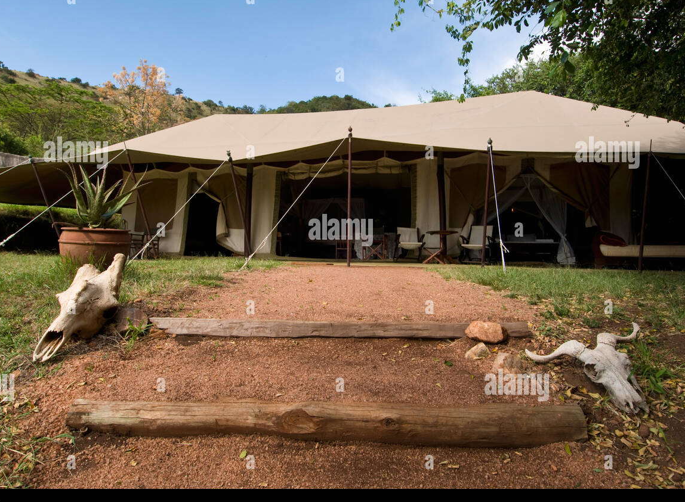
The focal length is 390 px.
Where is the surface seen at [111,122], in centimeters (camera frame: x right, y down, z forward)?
(-1471, -819, 2514)

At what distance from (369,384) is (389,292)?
1822 mm

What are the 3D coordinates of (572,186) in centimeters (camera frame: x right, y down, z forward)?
(456, -128, 784)

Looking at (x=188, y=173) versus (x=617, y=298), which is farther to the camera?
(x=188, y=173)

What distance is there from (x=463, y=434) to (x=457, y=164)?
7.26 meters

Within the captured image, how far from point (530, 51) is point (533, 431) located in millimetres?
3279

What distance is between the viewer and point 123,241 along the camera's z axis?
4.00m

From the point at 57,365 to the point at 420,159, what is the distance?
7.48m

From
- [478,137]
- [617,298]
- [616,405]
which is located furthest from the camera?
[478,137]

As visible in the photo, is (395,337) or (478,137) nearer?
(395,337)

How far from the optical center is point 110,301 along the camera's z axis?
295 centimetres

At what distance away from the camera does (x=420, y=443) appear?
203 centimetres

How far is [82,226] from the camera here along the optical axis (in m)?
4.12

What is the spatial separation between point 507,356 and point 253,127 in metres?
8.68

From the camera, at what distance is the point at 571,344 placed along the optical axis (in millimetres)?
2603

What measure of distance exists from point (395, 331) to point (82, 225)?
139 inches

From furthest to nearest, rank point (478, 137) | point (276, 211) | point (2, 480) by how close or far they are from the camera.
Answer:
point (276, 211), point (478, 137), point (2, 480)

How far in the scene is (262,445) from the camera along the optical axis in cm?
202

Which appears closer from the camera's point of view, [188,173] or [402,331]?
[402,331]

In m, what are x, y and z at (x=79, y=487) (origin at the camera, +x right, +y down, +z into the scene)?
(-1.20, 1.08, 1.76)

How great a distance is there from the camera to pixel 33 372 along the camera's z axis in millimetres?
2469

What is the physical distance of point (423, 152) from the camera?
8.40 meters

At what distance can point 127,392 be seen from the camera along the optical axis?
90.8 inches
